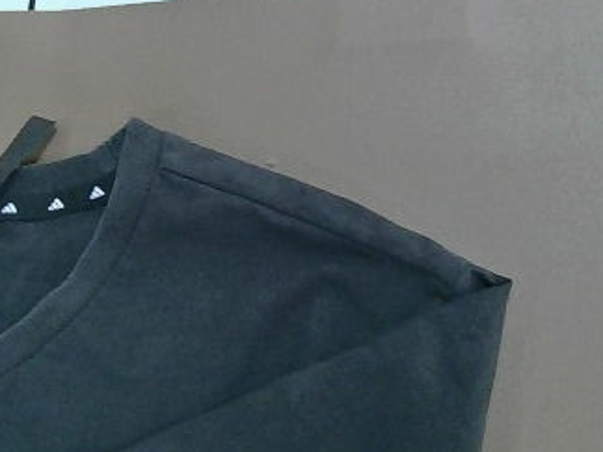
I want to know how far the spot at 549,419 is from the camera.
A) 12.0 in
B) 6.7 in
A) 12.0 in

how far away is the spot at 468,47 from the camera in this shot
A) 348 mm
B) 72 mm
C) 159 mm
A) 348 mm

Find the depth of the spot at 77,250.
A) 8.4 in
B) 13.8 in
B) 13.8 in

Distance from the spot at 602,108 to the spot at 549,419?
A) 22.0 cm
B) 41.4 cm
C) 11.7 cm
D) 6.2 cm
C) 11.7 cm

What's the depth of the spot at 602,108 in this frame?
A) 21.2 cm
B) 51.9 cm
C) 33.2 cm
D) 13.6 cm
C) 33.2 cm

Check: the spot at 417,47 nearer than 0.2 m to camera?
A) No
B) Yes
A) No

